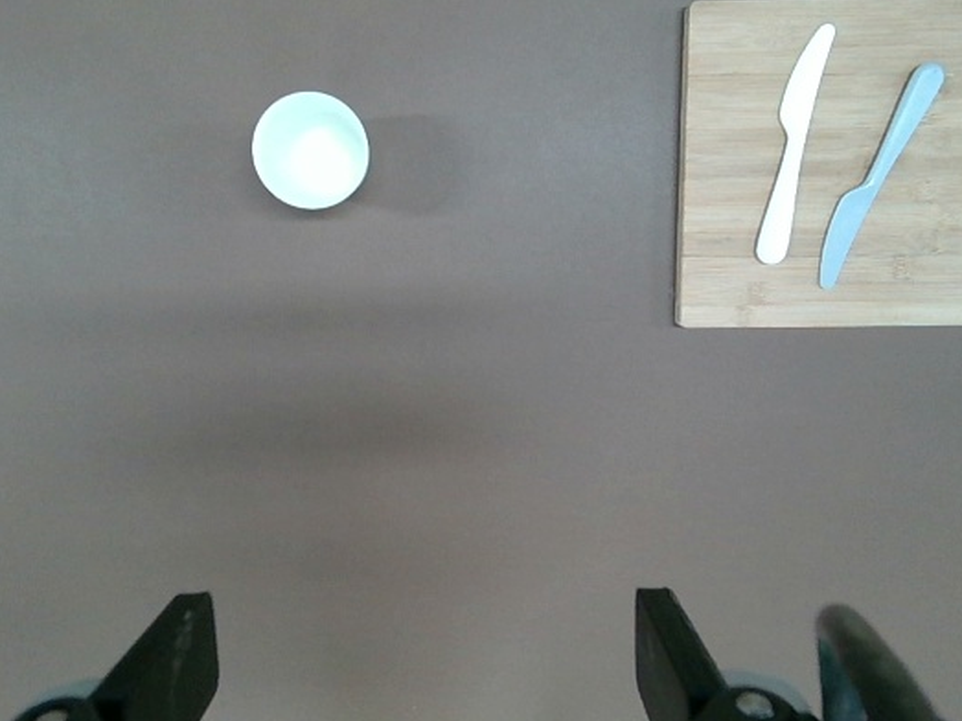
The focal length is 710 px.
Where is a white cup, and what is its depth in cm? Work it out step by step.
Pixel: (309, 146)
Edges: (252, 150), (368, 150)
Apparent size = 368 − 252 = 116 px
Physical size ≈ 7.6 cm
Depth = focal length × physical size / apparent size = 710 × 7.6 / 116 = 46.5 cm
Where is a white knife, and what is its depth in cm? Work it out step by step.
Pixel: (801, 94)
Edges: (766, 261), (815, 31)
Apparent size = √((815 − 766)² + (261 − 31)²) = 235 px
Physical size ≈ 16.8 cm
Depth = focal length × physical size / apparent size = 710 × 16.8 / 235 = 50.8 cm
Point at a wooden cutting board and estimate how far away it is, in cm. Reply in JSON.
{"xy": [935, 256], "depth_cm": 53.7}
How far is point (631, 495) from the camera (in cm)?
58.6
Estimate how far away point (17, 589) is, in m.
0.619
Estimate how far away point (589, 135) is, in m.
0.540
